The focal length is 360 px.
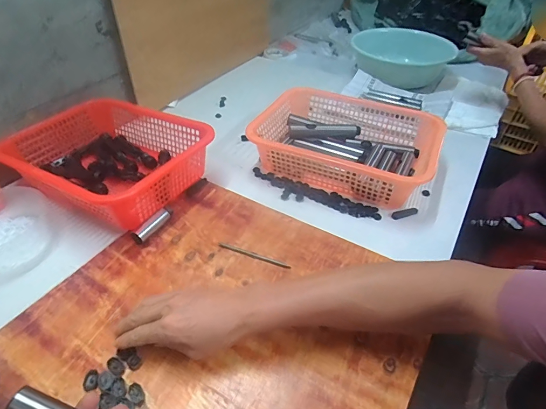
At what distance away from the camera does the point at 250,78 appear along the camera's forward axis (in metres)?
1.051

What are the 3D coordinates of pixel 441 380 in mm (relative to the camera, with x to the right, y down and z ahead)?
(493, 515, 1048)

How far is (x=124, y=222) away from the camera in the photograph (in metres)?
0.553

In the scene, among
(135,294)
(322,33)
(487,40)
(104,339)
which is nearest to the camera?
(104,339)

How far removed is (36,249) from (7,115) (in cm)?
26.0

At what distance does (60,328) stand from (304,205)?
0.411 metres

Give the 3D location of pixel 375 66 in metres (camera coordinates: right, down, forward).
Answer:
(0.297, -0.401, 1.041)

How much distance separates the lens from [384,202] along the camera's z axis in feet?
2.073

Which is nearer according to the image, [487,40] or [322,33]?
[487,40]

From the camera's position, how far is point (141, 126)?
0.730m

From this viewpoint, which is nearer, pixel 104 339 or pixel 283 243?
pixel 104 339

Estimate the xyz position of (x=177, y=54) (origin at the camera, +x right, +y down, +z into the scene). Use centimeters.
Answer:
(-26.2, -41.1, 97.8)

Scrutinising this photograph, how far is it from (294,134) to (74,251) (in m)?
0.465

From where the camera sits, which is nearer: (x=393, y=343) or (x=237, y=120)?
(x=393, y=343)

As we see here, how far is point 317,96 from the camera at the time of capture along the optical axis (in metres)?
0.788

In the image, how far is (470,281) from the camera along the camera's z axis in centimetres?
36.5

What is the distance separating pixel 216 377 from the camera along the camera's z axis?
40.7cm

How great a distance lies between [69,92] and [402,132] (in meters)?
0.699

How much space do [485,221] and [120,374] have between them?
35.92 inches

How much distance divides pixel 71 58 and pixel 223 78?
41.0 centimetres

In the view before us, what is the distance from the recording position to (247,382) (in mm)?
404

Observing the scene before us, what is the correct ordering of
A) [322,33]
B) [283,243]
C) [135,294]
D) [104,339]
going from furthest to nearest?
[322,33], [283,243], [135,294], [104,339]

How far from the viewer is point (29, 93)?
2.164 ft
